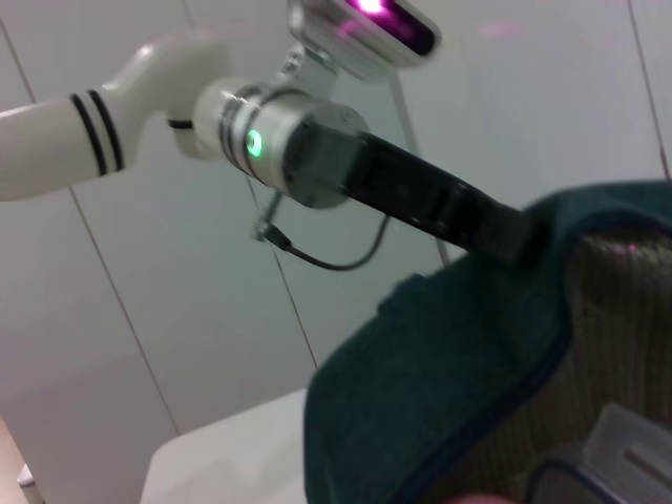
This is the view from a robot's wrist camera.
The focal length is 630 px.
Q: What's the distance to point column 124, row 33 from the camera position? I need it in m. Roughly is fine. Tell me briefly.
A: Estimated at 1.3 m.
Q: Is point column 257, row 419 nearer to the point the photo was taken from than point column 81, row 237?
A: Yes.
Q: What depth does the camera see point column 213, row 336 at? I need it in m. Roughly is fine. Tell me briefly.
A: 1.5 m, roughly.
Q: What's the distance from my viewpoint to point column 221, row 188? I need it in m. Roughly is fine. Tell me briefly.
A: About 1.4 m.
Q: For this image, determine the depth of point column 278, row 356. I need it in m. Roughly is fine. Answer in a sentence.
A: It's about 1.5 m away.
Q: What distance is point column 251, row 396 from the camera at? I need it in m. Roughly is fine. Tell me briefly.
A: About 1.5 m.
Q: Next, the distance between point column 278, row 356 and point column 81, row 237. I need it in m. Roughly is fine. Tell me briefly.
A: Straight line: 0.5 m.
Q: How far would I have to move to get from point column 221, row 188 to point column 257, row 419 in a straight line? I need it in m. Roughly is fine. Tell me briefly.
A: Around 0.8 m, point to point.
